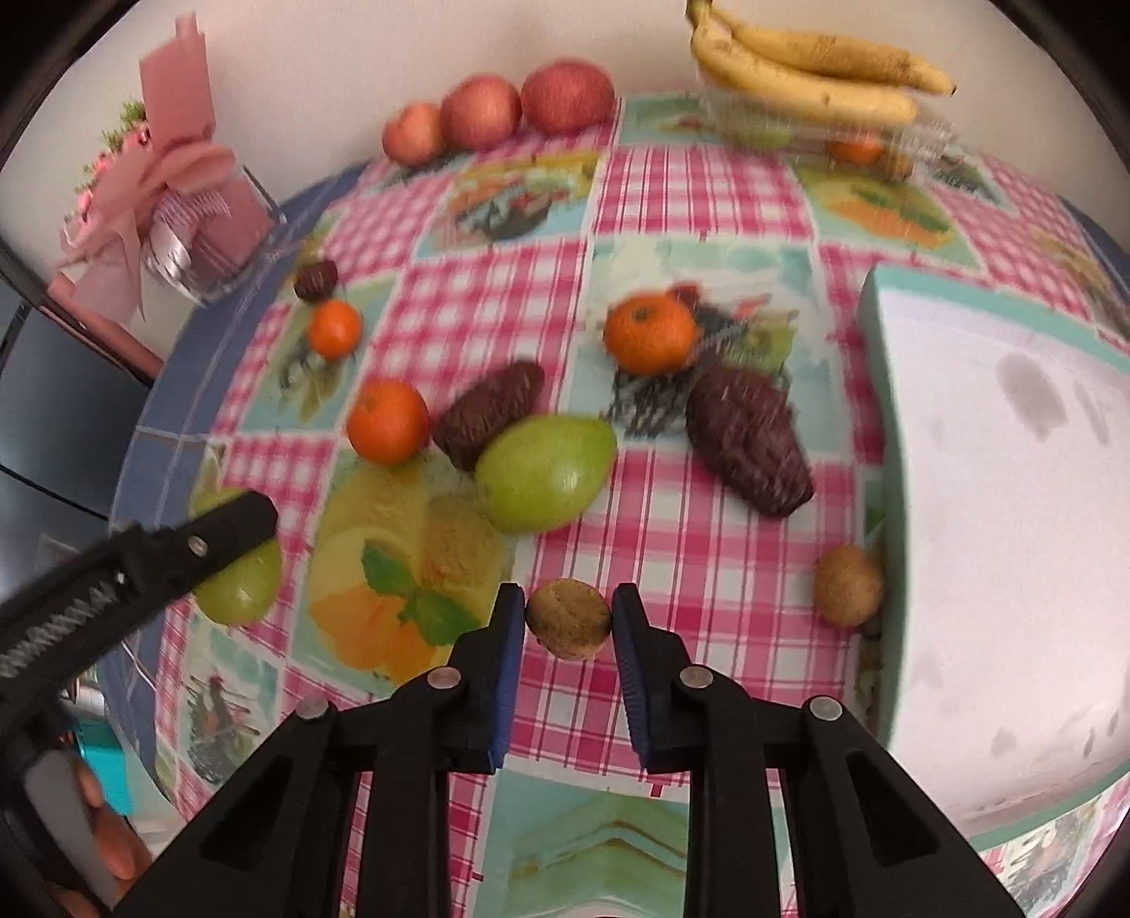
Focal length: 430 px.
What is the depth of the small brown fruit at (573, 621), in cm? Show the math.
Actual span ~ 2.4 cm
Edge pixels: (530, 596), (605, 640)
Span in pixels = sqrt((605 - 530)**2 + (640 - 596)**2) = 87 px
Depth = focal length * actual span / span in pixels = 430 * 2.4 / 87 = 11.9 cm
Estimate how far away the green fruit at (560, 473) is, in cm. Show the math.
Actual span ~ 4.5 cm
Edge pixels: (474, 473), (609, 473)
Span in pixels = 609 - 474 = 135 px
Depth = focal length * actual span / span in pixels = 430 * 4.5 / 135 = 14.3 cm
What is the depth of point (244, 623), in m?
0.115
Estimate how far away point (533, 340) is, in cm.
19.7
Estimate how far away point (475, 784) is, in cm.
13.4
